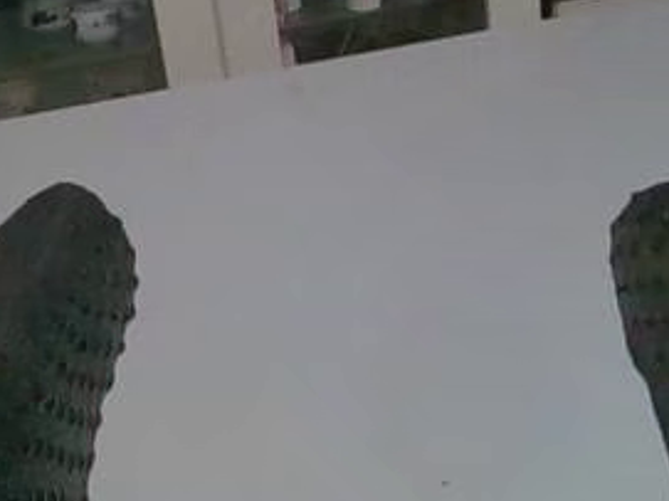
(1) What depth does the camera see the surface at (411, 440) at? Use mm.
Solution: 239
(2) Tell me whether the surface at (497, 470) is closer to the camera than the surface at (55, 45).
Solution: Yes.
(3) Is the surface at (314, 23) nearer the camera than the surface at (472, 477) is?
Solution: No.
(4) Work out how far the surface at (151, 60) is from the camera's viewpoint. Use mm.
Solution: 998
